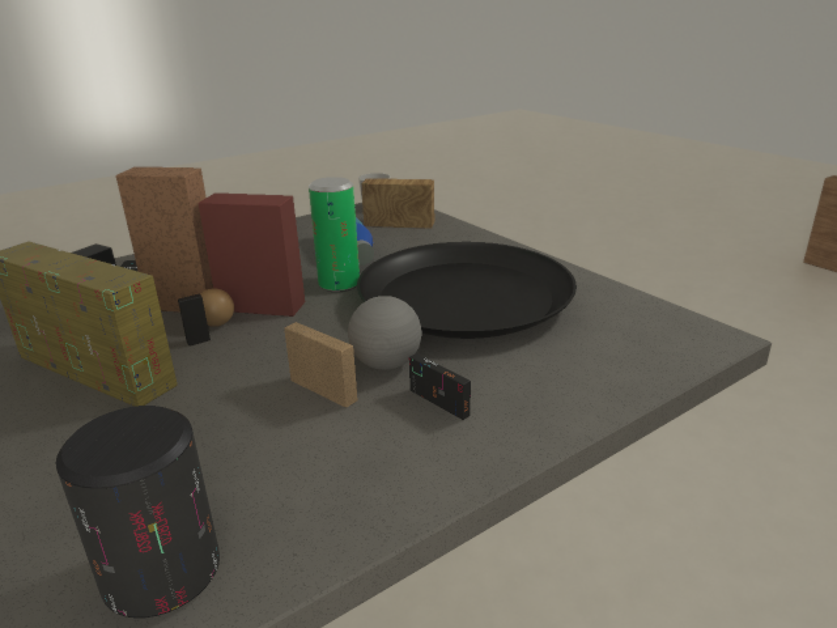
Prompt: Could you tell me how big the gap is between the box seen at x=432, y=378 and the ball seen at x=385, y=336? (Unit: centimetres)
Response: 1.7

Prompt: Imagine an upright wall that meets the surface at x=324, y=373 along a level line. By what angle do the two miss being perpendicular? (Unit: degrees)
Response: 90

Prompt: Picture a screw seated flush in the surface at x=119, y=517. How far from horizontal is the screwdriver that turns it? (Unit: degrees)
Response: 0

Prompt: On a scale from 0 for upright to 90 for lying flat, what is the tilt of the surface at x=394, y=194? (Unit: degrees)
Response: 0

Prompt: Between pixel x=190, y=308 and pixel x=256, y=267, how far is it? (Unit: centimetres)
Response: 9.0

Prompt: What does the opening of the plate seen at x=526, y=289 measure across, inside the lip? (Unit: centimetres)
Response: 25.0

